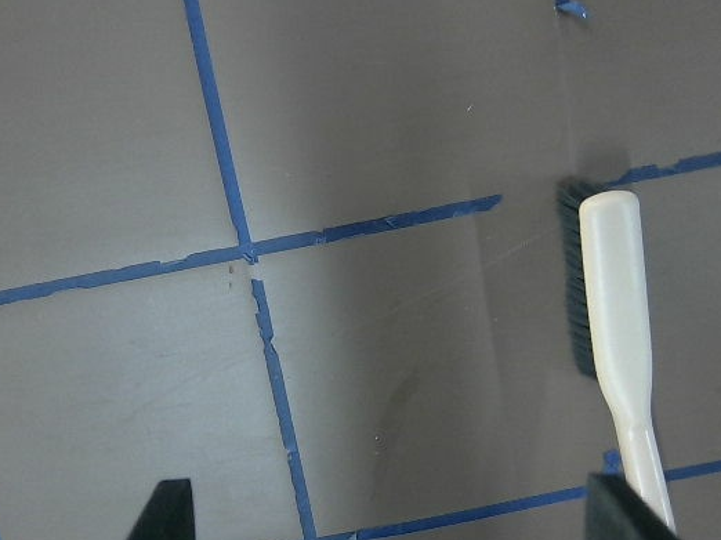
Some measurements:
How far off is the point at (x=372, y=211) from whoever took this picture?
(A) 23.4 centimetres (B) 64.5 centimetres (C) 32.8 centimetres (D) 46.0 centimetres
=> (D)
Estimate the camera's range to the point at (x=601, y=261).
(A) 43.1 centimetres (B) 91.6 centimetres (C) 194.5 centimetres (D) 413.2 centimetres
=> (A)
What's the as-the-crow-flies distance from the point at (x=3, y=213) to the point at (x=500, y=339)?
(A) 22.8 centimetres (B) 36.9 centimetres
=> (B)
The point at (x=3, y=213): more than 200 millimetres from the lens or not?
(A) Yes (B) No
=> (A)
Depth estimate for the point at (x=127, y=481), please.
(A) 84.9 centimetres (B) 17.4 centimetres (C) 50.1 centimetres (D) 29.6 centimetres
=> (C)
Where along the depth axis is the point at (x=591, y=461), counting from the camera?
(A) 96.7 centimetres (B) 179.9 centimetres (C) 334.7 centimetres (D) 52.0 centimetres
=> (D)
